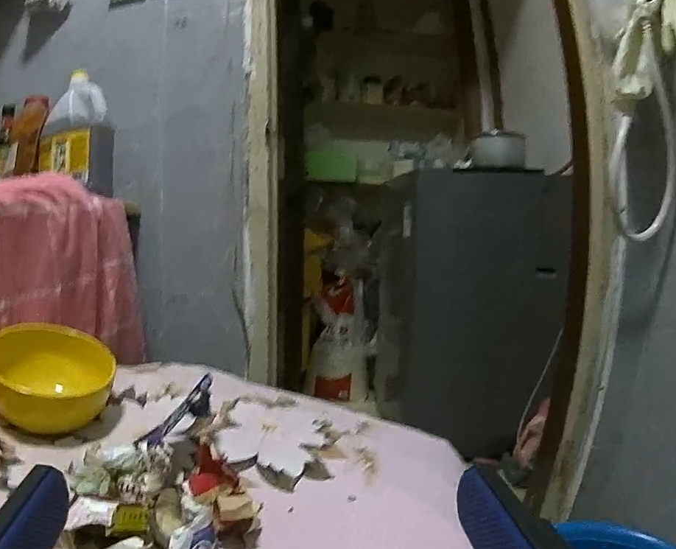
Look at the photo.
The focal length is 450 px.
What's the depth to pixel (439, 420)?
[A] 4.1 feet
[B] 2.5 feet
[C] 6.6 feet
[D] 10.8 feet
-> [A] 4.1 feet
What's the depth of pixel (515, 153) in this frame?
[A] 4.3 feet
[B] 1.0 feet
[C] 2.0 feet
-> [A] 4.3 feet
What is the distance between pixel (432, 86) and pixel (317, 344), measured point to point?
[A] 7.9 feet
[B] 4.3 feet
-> [B] 4.3 feet
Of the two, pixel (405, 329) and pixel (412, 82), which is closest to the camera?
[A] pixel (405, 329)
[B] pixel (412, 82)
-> [A] pixel (405, 329)
